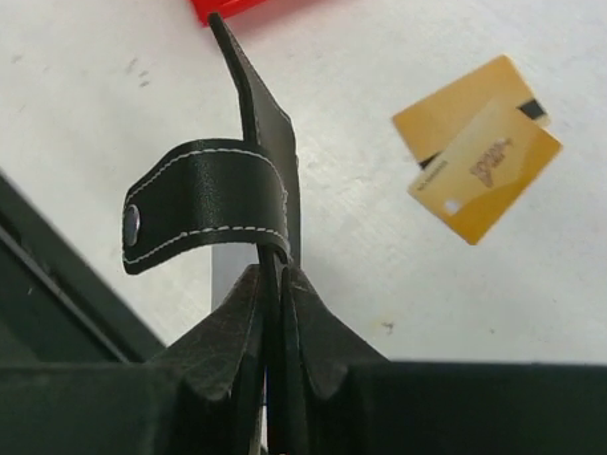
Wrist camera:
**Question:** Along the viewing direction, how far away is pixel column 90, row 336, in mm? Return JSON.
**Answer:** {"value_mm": 340}

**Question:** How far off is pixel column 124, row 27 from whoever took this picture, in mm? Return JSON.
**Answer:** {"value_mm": 361}

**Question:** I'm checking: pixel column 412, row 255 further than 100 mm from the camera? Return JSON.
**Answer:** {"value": true}

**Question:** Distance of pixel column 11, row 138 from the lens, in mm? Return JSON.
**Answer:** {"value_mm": 359}

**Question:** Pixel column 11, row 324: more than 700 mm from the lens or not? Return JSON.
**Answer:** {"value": false}

